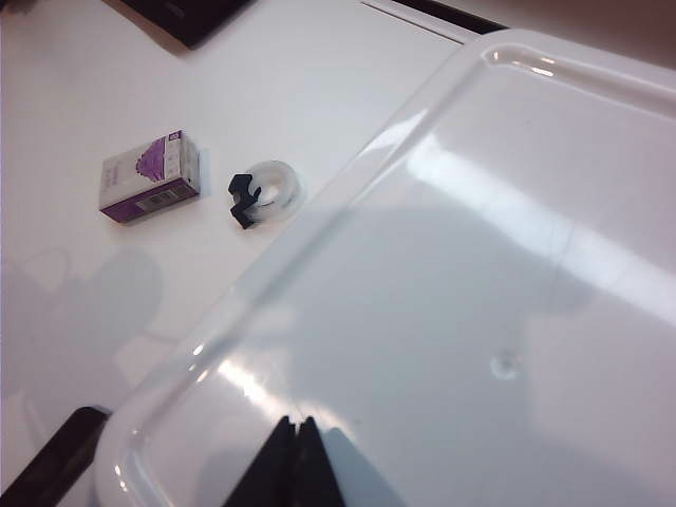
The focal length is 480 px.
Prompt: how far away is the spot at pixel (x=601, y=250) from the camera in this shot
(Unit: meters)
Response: 0.258 meters

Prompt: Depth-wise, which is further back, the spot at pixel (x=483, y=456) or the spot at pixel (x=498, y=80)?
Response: the spot at pixel (x=498, y=80)

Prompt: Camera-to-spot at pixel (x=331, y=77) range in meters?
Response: 0.405 meters

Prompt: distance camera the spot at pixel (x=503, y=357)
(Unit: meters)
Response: 0.249 meters

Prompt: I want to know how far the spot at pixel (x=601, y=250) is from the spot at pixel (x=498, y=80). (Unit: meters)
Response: 0.147 meters

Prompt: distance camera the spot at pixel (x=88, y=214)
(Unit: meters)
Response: 0.431 meters

